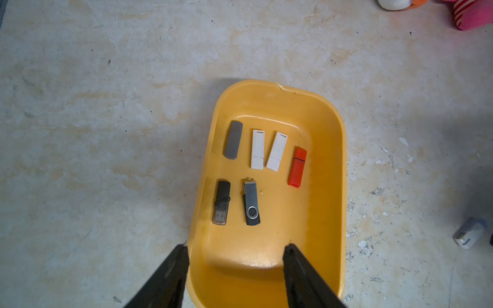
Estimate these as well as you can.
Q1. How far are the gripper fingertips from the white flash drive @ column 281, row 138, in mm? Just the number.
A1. 196

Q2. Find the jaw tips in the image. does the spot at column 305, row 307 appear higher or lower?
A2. lower

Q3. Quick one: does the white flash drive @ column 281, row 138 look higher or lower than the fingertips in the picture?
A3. higher

